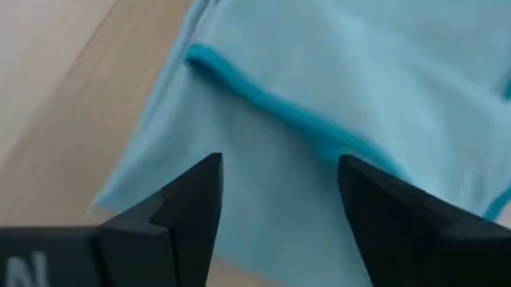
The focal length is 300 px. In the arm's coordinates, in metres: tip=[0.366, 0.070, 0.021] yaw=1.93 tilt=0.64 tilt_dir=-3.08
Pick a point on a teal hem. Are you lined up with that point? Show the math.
Teal hem: at (503, 199)
Spot straight below the gripper: (259, 179)
Gap right in the picture ≈ 0.127 m
Gap up in the picture ≈ -0.009 m
Picture right, in the arm's axes = (cos(yaw), sin(yaw)) = (cos(1.93), sin(1.93)) = (-0.352, 0.936)
Picture up, in the arm's axes = (-sin(yaw), cos(yaw)) = (-0.936, -0.352)
Move = gap right * picture right + gap up * picture up = 0.127 * (-0.352, 0.936) + (-0.009) * (-0.936, -0.352) = (-0.036, 0.122) m
Target = tip + move = (0.366, 0.070) + (-0.036, 0.122) = (0.330, 0.192) m
Distance to move = sqrt((-0.036)^2 + 0.122^2) = 0.127 m
Lined up (within 0.02 m)? 0.127 >= 0.02, so no
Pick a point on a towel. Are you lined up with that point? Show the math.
Towel: at (359, 58)
Spot straight below the gripper: (259, 179)
Gap right in the picture ≈ 0.051 m
Gap up in the picture ≈ 0.061 m
Picture right, in the arm's axes = (cos(yaw), sin(yaw)) = (cos(1.93), sin(1.93)) = (-0.352, 0.936)
Picture up, in the arm's axes = (-sin(yaw), cos(yaw)) = (-0.936, -0.352)
Move = gap right * picture right + gap up * picture up = 0.051 * (-0.352, 0.936) + 0.061 * (-0.936, -0.352) = (-0.075, 0.026) m
Target = tip + move = (0.366, 0.070) + (-0.075, 0.026) = (0.291, 0.096) m
Distance to move = sqrt((-0.075)^2 + 0.026^2) = 0.079 m
Lined up (within 0.02 m)? 0.079 >= 0.02, so no
